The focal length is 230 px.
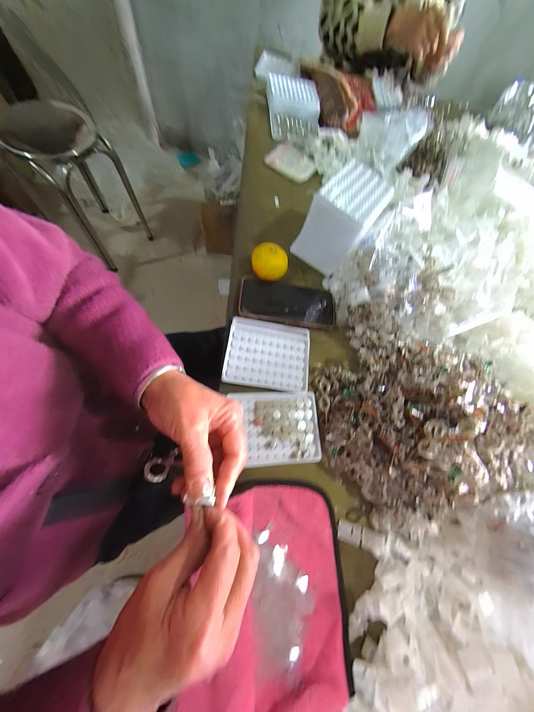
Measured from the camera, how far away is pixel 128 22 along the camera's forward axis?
1290 mm

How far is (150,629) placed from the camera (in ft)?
0.488

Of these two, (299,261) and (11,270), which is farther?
(299,261)

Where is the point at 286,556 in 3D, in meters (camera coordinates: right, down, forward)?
(0.024, 0.249, 0.284)

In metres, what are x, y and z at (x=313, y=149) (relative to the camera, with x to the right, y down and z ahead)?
(0.114, -0.509, 0.565)

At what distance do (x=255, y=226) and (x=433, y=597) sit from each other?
24.56 inches

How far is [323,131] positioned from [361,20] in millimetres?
519

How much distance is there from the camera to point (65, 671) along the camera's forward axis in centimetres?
17.6

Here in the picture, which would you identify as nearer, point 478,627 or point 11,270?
point 11,270

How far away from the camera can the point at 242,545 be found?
0.190 metres

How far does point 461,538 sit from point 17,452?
481 mm

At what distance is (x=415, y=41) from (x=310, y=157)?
63.8cm

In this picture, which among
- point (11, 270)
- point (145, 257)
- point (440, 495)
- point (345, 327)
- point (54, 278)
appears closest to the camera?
point (11, 270)

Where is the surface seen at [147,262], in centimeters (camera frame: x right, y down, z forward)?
(-64.9, -50.4, 124.0)

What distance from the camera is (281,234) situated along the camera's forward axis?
47.6 centimetres

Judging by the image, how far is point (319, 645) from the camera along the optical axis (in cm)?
26.0

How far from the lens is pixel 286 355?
0.366 m

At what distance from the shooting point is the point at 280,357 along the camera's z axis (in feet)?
1.192

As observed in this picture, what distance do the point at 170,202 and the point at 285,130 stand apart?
3.350ft

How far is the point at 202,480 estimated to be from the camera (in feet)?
0.657

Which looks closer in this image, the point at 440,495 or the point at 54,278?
the point at 54,278

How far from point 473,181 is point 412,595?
29.99 inches

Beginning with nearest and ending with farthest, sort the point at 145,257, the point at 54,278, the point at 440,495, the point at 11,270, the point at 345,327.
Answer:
the point at 11,270, the point at 54,278, the point at 440,495, the point at 345,327, the point at 145,257
